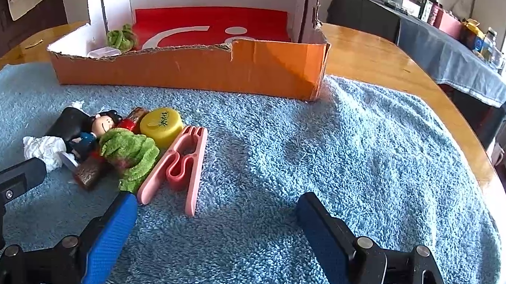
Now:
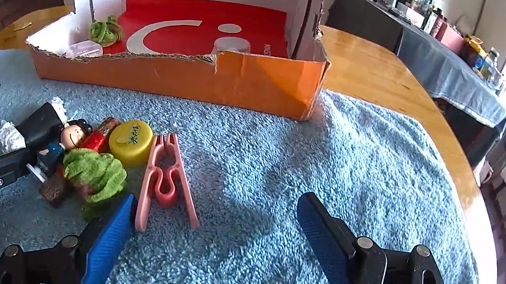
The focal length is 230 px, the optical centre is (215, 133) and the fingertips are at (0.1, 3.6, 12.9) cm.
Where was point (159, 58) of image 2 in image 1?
[182, 49]
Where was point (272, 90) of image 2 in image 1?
[282, 74]
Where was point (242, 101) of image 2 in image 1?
[256, 87]
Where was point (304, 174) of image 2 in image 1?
[319, 142]
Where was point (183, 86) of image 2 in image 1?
[202, 78]
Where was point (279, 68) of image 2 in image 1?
[286, 52]
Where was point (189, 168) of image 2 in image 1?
[215, 145]
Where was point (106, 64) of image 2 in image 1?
[131, 60]
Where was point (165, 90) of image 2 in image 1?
[184, 83]
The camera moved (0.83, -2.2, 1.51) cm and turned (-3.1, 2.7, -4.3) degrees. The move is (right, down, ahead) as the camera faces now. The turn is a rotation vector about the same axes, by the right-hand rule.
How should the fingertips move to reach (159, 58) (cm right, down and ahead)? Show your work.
Same point in image 1: (182, 49)
Lens distortion: small
Without the rotation = (182, 49) rotated by (3.1, -2.7, 4.3) degrees = (177, 31)
Parallax in y = 31 − 58 = -27 px
Pixels from centre = 31 − 133 = -102 px
Depth = (focal length × move down − pixels from centre × move ahead) ÷ parallax = (230 × (-2.2) − (-102) × 1.51) ÷ (-27) = (-506 − (-154.02)) ÷ (-27) = -351.98 ÷ (-27) = 13.0 cm
Right of the camera ≈ -3.4 cm
Down from the camera ≈ -4.5 cm
From the fingertips = (right, down, depth) − fingertips = (-3.4, -4.5, 13.0) − (0.1, 3.6, 12.9) = (-3.5, -8.1, 0.1) cm
Is that point where the fingertips would close? no
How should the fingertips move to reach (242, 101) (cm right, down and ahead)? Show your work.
Same point in image 1: (256, 87)
Lens distortion: small
Without the rotation = (256, 87) rotated by (3.1, -2.7, 4.3) degrees = (249, 77)
Parallax in y = 77 − 101 = -24 px
Pixels from centre = 77 − 133 = -56 px
Depth = (focal length × move down − pixels from centre × move ahead) ÷ parallax = (230 × (-2.2) − (-56) × 1.51) ÷ (-24) = (-506 − (-84.56)) ÷ (-24) = -421.44 ÷ (-24) = 17.6 cm
Right of the camera = (x − centre x) × depth ÷ focal length = (242 − 215) × 17.6 ÷ 230 = 2.1 cm
Down from the camera = (y − centre y) × depth ÷ focal length = (101 − 133) × 17.6 ÷ 230 = -2.4 cm
From the fingertips = (right, down, depth) − fingertips = (2.1, -2.4, 17.6) − (0.1, 3.6, 12.9) = (2.0, -6.0, 4.7) cm
Is that point where the fingertips would close? no
